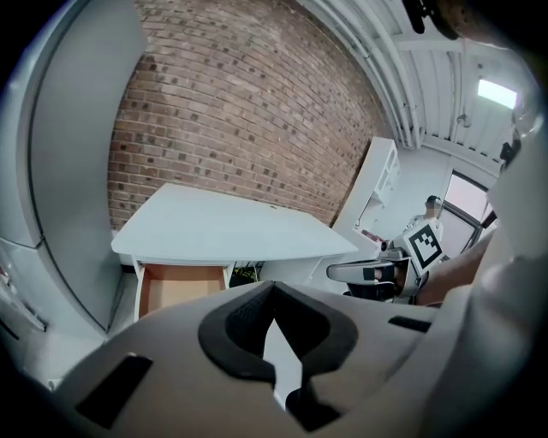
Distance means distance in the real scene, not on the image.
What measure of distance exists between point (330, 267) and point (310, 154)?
1069mm

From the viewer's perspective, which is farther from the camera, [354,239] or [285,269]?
[354,239]

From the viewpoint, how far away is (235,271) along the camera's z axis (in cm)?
114.9

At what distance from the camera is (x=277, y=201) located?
110.1 centimetres

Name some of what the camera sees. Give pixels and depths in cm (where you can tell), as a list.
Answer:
- bright ceiling strip light (497,92)
- red-brown brick wall (231,103): 59.6 cm

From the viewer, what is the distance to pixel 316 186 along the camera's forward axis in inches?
48.85

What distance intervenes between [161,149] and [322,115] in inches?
47.54

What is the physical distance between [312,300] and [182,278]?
541 millimetres

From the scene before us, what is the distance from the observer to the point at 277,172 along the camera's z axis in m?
0.972

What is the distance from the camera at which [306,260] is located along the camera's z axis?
81.3 cm

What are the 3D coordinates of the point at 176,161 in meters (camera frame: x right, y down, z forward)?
(-0.563, -0.340, 0.614)

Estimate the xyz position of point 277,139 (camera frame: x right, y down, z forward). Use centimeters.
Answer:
(2.9, -57.9, 84.2)

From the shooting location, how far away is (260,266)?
4.082 feet

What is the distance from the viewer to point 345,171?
135.9 cm

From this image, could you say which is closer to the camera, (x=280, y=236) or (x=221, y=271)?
(x=221, y=271)

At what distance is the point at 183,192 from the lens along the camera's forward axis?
0.623m

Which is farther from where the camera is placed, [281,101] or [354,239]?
[354,239]

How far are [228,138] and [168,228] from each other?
2.109 ft
